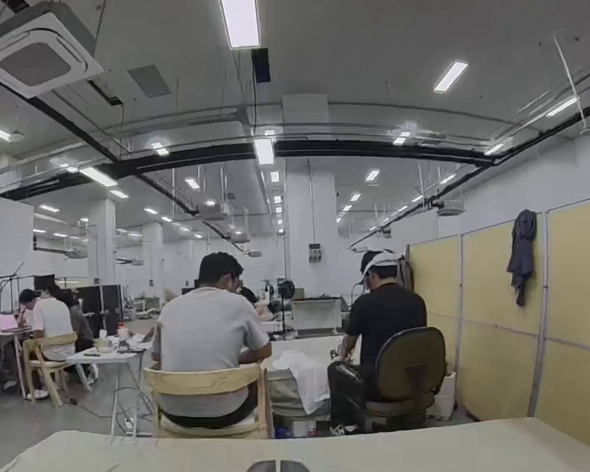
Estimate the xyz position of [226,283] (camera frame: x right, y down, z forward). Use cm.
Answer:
(-32.8, 22.5, 160.0)

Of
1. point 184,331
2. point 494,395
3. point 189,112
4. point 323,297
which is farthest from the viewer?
point 189,112

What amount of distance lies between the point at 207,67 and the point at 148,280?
4.965 meters

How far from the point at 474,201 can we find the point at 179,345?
922.9 cm

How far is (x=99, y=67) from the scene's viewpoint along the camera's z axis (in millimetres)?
2863

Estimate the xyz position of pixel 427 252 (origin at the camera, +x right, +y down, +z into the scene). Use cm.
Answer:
(126.6, 11.3, 310.4)

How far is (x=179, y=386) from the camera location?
1179 millimetres

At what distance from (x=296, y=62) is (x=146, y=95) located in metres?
3.156

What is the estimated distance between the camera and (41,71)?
2.535 m

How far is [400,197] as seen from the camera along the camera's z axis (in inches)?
322.18

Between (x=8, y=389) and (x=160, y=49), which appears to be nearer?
(x=8, y=389)

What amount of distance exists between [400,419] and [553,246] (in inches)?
48.47

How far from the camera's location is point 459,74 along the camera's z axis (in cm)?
602.9

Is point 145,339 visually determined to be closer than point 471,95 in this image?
Yes

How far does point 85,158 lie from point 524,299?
805.6 centimetres

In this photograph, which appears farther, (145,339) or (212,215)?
(212,215)

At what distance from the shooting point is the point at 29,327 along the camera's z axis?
2647 mm

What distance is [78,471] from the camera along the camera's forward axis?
0.726 m

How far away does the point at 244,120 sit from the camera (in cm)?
642.1

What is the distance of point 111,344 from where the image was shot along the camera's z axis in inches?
66.54

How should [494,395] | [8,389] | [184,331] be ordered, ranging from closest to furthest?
[184,331] < [494,395] < [8,389]

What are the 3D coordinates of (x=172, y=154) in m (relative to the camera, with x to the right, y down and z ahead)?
(-2.447, -1.737, 6.575)

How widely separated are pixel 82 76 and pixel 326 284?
545.4 centimetres
